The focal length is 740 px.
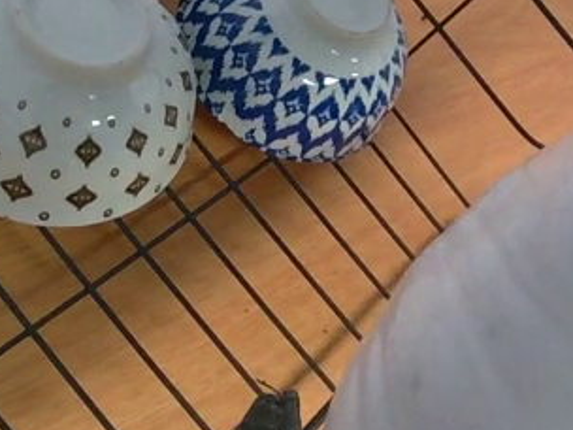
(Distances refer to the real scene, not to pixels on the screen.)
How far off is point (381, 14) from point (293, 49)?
0.164ft

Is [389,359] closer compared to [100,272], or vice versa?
[389,359]

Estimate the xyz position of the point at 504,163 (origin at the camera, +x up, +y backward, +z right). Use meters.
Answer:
(0.032, -0.445, 0.134)

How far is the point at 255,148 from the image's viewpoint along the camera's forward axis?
1.122ft

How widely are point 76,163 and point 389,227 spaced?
0.176m

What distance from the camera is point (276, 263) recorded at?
1.138ft

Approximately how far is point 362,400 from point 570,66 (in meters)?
0.495

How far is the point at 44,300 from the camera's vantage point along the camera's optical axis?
0.968 feet

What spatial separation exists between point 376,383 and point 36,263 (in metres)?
0.247

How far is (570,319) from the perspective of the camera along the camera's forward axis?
2.48 inches

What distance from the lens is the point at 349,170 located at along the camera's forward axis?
0.384 meters

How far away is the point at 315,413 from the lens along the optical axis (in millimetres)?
330

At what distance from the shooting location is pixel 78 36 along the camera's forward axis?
258 millimetres

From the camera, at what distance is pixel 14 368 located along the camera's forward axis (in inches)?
11.14

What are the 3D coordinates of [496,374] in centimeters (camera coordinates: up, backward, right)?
(-1.4, -6.4, 1.8)

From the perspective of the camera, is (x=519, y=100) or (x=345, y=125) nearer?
(x=345, y=125)

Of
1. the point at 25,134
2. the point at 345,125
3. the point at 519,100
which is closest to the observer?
the point at 25,134

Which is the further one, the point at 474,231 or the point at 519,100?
the point at 519,100

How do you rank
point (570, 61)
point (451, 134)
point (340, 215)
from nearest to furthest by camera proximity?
1. point (340, 215)
2. point (451, 134)
3. point (570, 61)

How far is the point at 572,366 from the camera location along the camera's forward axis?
6.0 centimetres

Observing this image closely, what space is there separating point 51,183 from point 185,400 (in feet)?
0.342

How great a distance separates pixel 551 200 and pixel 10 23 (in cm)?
22.3

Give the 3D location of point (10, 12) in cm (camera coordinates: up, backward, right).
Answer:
(6.9, -25.3, -9.4)
